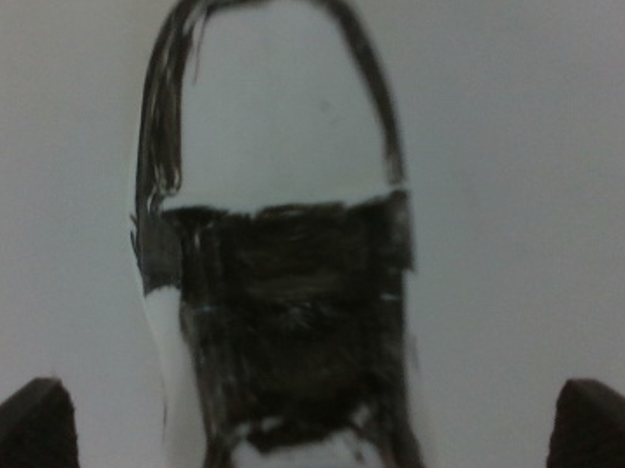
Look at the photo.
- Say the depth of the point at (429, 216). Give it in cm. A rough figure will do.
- about 18 centimeters
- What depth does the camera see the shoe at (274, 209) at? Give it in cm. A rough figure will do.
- about 13 centimeters
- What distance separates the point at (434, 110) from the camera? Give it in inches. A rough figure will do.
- about 7 inches
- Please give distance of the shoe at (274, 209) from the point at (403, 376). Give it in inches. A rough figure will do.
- about 3 inches
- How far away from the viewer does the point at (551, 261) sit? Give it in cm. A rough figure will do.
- about 19 centimeters
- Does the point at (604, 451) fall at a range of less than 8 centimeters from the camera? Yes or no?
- no
